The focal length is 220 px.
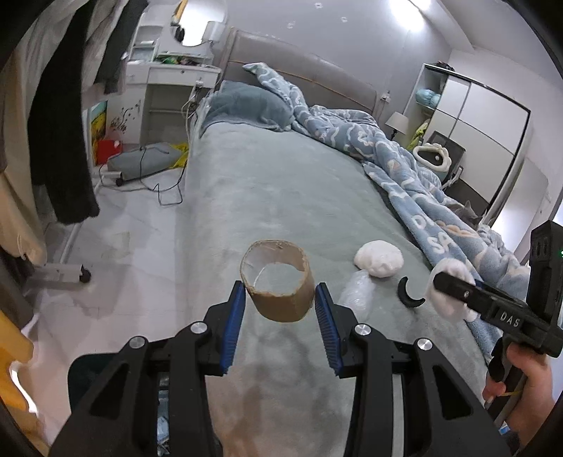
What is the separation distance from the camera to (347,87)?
5.097ft

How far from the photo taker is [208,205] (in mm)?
382

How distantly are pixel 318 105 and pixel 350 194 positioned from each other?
4.467 ft

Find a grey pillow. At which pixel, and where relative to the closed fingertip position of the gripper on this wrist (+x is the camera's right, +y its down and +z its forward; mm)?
(250,107), offset (-133, -601, 720)

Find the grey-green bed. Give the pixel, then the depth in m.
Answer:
[282,182], 0.440 m

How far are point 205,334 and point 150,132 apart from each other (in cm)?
181.1

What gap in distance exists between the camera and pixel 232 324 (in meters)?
0.09

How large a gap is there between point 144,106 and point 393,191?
153.6cm

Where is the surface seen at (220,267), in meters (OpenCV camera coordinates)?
(-0.074, 0.043, 0.263)

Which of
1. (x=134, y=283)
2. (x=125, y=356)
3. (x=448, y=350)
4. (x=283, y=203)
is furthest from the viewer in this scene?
(x=134, y=283)

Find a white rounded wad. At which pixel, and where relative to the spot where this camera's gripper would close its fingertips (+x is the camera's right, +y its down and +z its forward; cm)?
[379, 258], offset (13.3, 0.0, 13.6)

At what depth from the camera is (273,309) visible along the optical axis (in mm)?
114

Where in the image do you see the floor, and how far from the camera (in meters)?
(158, 182), 1.037 meters

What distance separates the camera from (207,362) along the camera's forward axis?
0.202ft

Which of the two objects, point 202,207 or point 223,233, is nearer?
point 223,233

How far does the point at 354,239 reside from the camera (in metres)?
0.35

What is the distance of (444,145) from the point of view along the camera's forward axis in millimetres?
1579

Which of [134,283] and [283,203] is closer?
[283,203]

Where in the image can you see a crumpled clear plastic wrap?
(357,294)

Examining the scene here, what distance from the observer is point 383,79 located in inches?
65.50

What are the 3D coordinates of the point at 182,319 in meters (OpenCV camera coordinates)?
(-0.292, 0.258, 0.562)

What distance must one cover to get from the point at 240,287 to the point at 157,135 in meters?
1.78

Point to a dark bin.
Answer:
(92, 380)
